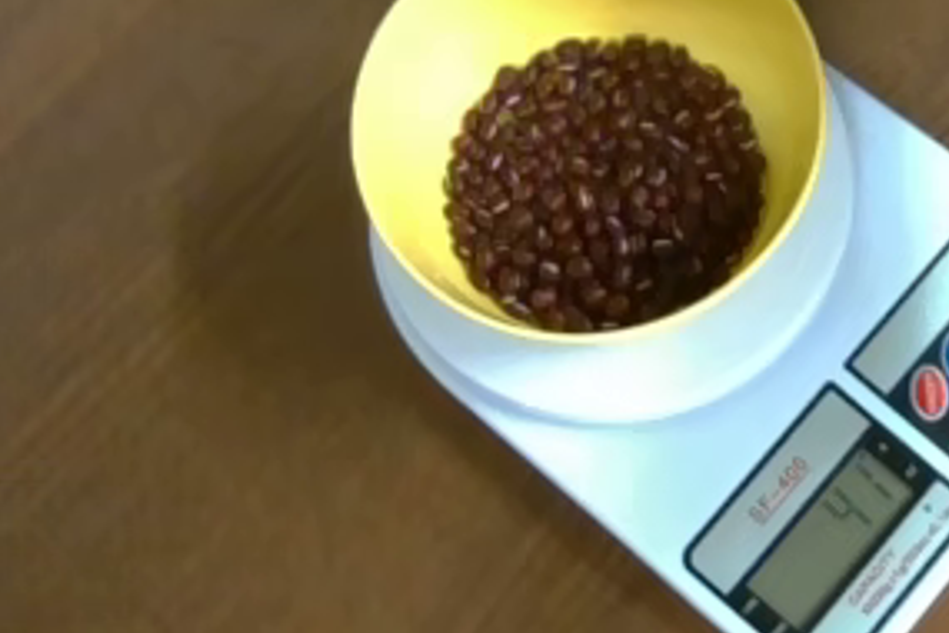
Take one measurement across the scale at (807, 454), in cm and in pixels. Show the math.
Physical size ≈ 15.1 cm
Opposite edges: (584, 505), (907, 125)
Apparent size = sqrt((907 - 584)^2 + (505 - 125)^2) = 499 px
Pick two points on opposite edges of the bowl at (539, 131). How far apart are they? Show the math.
Physical size ≈ 12.0 cm
Opposite edges: (353, 166), (822, 80)
Apparent size = sqrt((822 - 353)^2 + (166 - 80)^2) = 477 px
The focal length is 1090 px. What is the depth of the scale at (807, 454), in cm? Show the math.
Depth = focal length * physical size / apparent size = 1090 * 15.1 / 499 = 33.0 cm
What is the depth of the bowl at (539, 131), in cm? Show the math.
Depth = focal length * physical size / apparent size = 1090 * 12.0 / 477 = 27.4 cm
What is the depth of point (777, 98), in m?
0.291
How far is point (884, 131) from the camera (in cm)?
32.8
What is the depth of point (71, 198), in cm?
37.2
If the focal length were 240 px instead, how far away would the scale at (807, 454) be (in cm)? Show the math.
Depth = focal length * physical size / apparent size = 240 * 15.1 / 499 = 7.3 cm
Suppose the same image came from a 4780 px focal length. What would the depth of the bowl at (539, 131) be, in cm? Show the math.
Depth = focal length * physical size / apparent size = 4780 * 12.0 / 477 = 120.3 cm
